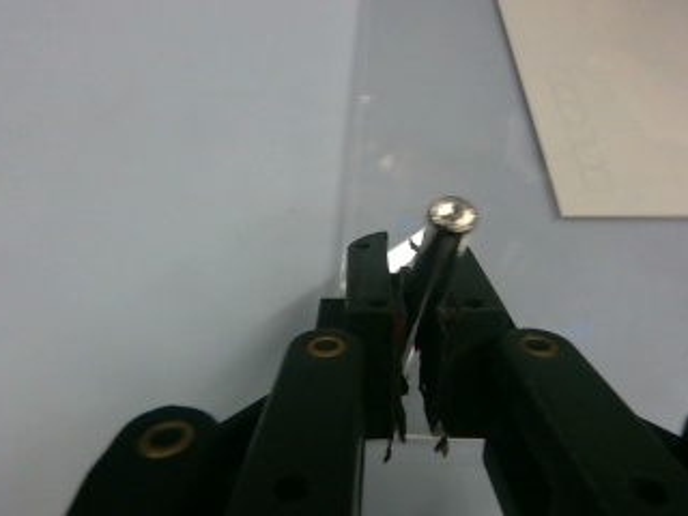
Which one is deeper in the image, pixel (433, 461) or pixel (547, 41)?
Pixel (547, 41).
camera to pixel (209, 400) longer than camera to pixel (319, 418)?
Yep.
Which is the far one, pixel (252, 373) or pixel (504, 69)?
Pixel (504, 69).
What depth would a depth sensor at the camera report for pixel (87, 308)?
13.0cm.
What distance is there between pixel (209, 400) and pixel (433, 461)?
5.5cm.
